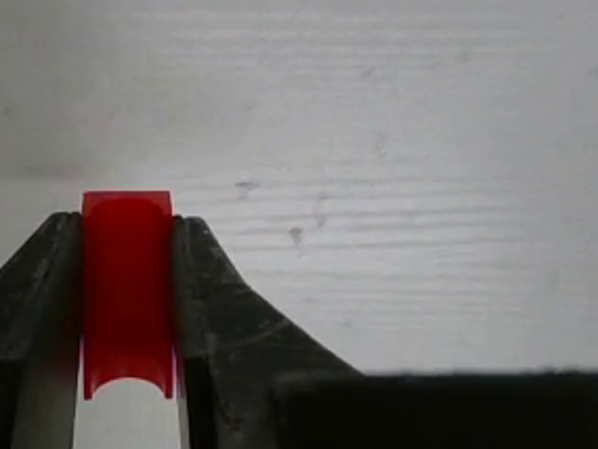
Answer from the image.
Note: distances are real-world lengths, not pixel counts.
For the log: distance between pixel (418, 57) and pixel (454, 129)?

It's about 20 millimetres.

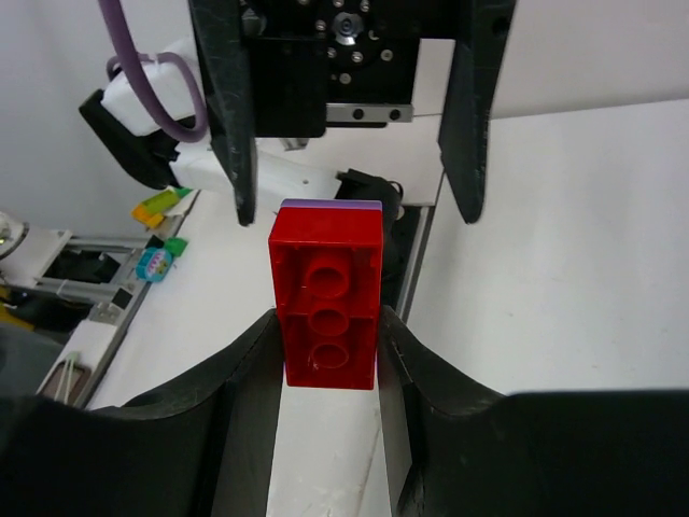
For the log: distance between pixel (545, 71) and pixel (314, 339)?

It's about 594 millimetres.

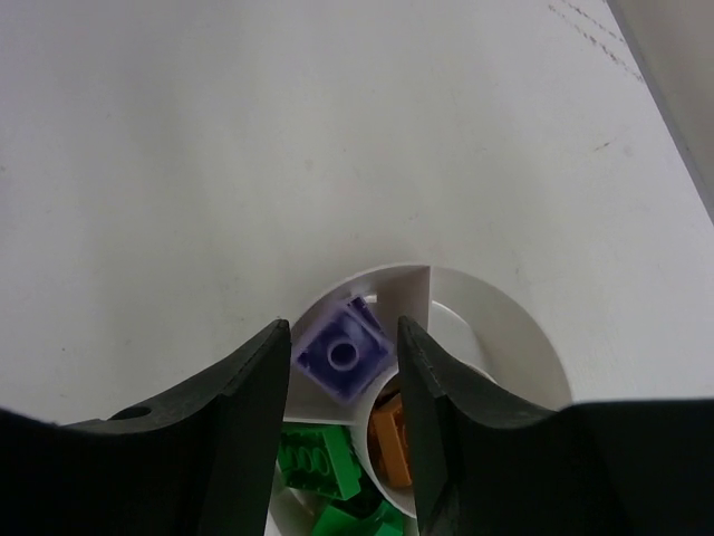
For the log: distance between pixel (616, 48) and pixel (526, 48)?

It's about 85 millimetres.

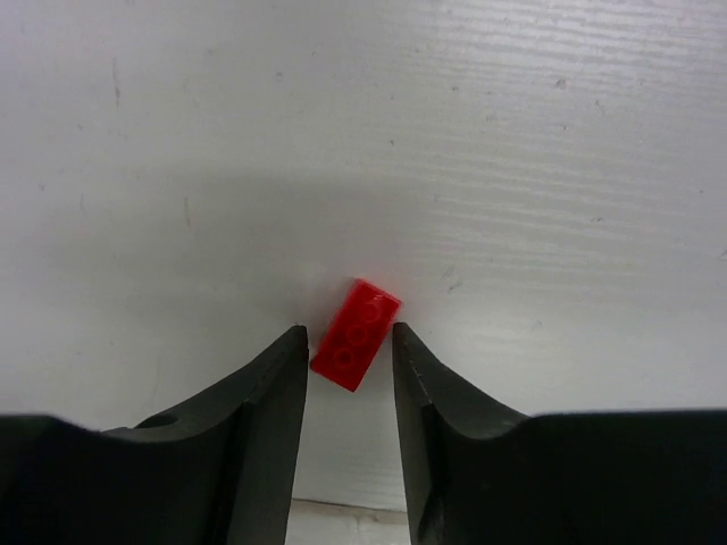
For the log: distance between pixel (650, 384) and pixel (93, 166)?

It's about 196 millimetres.

